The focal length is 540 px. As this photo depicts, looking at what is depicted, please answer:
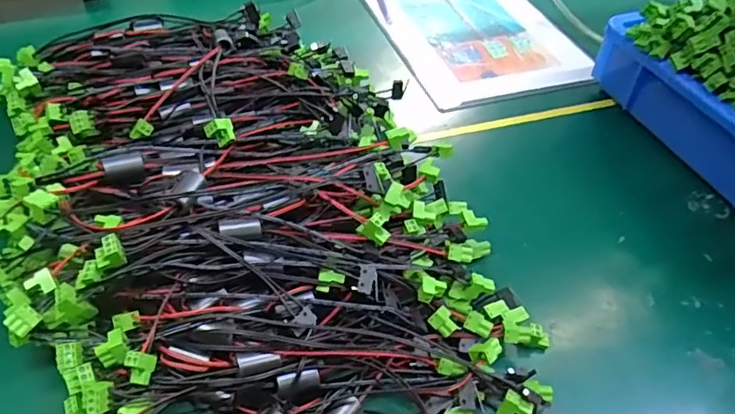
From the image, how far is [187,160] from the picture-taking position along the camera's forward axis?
40.4 centimetres

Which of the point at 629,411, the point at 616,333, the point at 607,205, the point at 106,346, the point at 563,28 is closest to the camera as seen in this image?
the point at 106,346

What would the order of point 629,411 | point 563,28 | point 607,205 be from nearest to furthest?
1. point 629,411
2. point 607,205
3. point 563,28

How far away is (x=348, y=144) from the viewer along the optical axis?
47.1 centimetres

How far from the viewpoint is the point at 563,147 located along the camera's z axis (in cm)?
57.0

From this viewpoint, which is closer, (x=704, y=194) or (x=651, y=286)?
(x=651, y=286)

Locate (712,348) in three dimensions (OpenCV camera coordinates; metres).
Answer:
(0.256, 0.107, 0.431)

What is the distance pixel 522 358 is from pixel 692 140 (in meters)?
0.291

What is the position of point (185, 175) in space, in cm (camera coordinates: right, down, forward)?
(-12.7, -2.2, 36.6)

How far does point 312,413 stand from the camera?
0.341m

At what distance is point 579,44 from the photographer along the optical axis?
2.357 feet

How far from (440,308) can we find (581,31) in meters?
0.505

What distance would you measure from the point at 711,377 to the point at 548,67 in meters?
0.383

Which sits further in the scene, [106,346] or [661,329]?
[661,329]

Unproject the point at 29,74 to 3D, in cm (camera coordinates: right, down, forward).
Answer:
(-28.9, -11.3, 44.0)

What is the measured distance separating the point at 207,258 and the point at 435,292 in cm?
15.8

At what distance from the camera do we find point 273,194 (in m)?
0.382

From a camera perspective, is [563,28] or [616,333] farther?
[563,28]

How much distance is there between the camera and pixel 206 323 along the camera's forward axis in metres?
0.333

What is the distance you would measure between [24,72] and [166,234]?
22.4cm

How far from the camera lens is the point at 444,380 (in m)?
0.360

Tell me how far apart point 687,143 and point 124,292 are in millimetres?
521

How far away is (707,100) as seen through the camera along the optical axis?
0.514m
